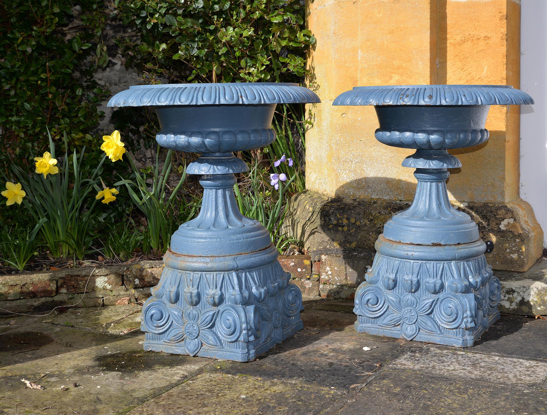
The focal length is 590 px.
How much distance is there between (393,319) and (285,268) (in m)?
0.97

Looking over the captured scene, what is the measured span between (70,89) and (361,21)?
2170mm

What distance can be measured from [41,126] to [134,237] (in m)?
1.06

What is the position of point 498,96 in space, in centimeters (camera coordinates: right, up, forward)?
(103, 51, 271)

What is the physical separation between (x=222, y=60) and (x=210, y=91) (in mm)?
1824

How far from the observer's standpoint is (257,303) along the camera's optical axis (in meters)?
2.87

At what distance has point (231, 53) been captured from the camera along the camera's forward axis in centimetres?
439

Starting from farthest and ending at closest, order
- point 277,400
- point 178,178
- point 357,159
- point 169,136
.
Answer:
point 178,178, point 357,159, point 169,136, point 277,400

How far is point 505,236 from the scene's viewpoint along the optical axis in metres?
3.59

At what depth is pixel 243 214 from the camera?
410 centimetres

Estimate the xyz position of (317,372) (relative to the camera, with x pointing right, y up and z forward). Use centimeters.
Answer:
(20, -73, 261)

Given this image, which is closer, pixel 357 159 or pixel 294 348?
pixel 294 348

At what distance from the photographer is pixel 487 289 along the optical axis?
3090 millimetres

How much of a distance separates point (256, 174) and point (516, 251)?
1742 mm

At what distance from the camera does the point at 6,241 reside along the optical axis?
12.7 ft

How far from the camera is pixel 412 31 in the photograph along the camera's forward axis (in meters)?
3.62

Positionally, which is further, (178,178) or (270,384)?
(178,178)

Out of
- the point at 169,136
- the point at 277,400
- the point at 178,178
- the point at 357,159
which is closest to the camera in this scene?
the point at 277,400

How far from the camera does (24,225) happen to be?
4.23 meters

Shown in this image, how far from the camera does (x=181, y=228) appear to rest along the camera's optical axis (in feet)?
9.73

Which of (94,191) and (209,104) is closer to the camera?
(209,104)

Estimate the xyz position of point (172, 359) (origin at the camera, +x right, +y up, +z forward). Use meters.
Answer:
(-0.48, -0.72, 2.81)

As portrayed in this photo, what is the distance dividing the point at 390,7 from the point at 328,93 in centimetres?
66
